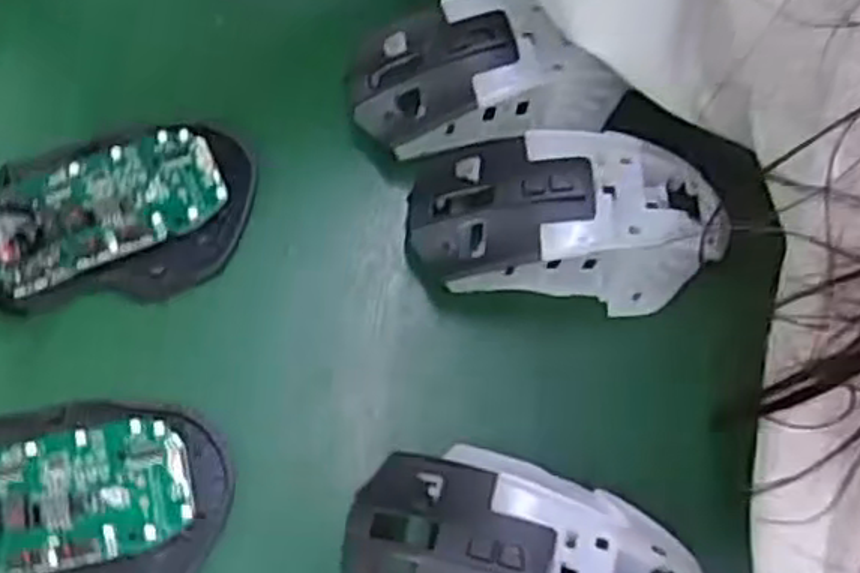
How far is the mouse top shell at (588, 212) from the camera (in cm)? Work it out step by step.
Opposite edges: (409, 194), (729, 241)
Actual size: about 11.6 cm
Size in the image = sqrt((729 - 409)^2 + (241 - 194)^2) = 323 px
Focal length: about 940 px
Distance = focal length * actual size / size in the image = 940 * 11.6 / 323 = 33.8 cm
